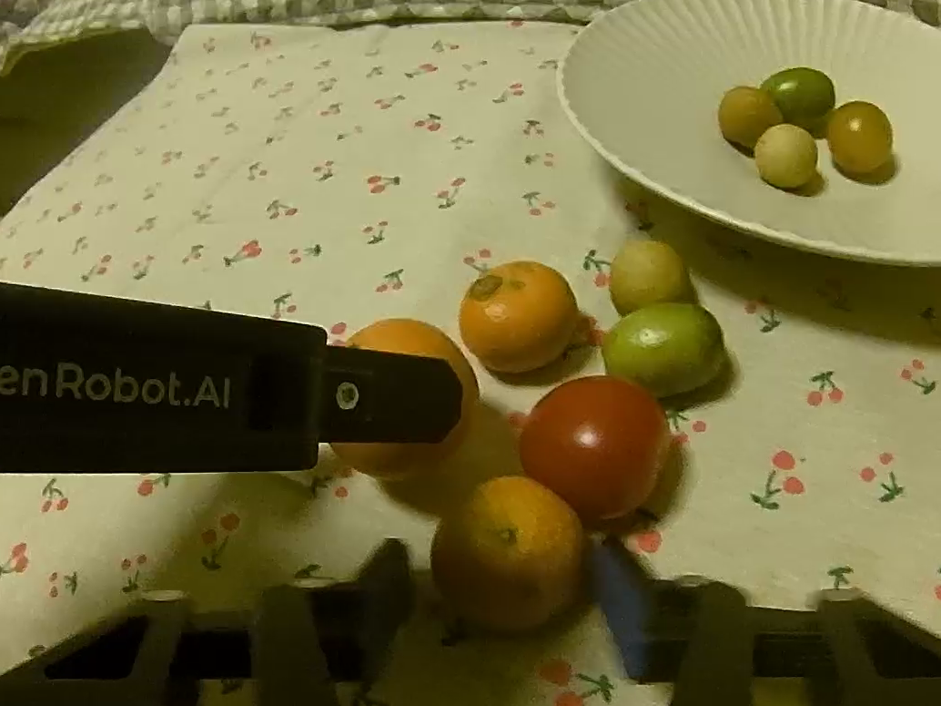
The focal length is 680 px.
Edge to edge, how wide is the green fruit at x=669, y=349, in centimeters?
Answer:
3.4
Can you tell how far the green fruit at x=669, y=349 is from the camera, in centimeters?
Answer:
17.9
